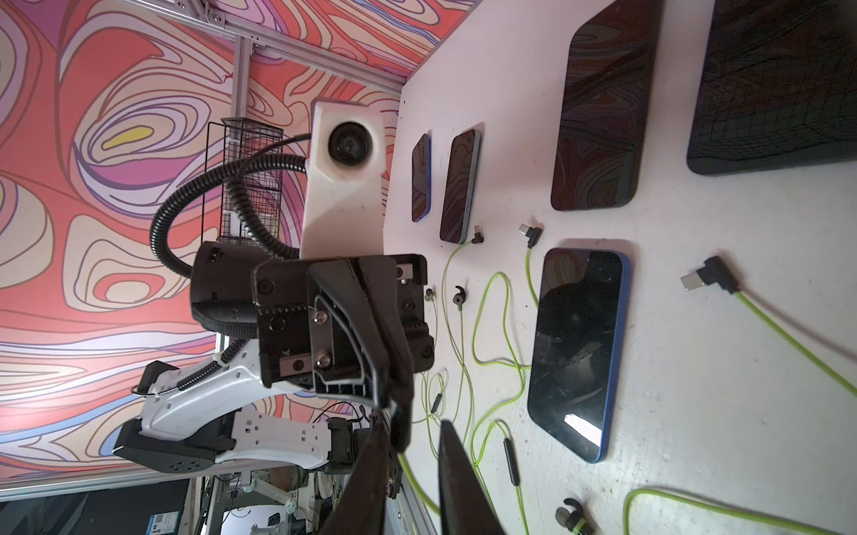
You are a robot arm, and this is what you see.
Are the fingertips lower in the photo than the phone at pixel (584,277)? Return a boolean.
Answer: True.
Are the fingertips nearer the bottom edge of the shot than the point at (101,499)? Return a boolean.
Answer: False.
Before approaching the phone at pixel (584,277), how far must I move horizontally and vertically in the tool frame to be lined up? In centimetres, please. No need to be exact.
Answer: Shift 14 cm right and 3 cm down.
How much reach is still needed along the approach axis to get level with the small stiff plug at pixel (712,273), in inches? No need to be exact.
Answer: 4 in forward.
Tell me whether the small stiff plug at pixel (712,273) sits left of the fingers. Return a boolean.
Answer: false
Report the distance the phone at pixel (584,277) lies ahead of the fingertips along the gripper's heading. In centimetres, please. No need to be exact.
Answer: Roughly 15 cm ahead of the tips.
